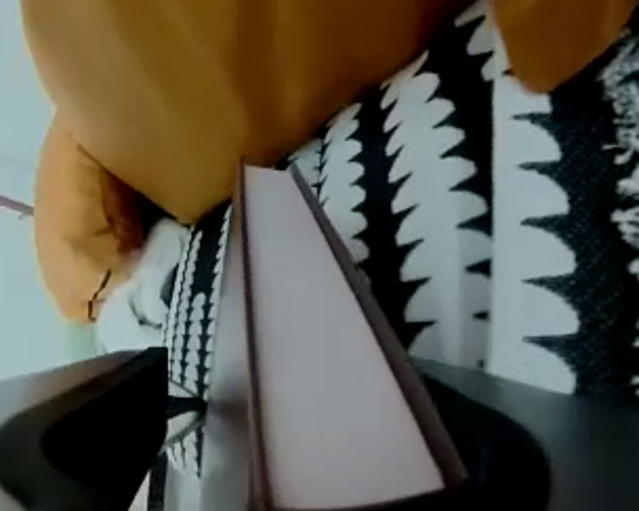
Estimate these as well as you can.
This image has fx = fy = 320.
Of the point at x=448, y=9 and the point at x=9, y=238, the more distant from the viewpoint is the point at x=9, y=238.
Measured from the camera, the point at x=154, y=192 is 0.37 m away.
Seen from the camera, the point at x=194, y=406 lies at a depth of 0.26 m.
The range from the camera to the point at x=450, y=26 is 0.13 m.
In this photo, of the point at x=101, y=156 and the point at x=55, y=30, the more distant one is the point at x=101, y=156.
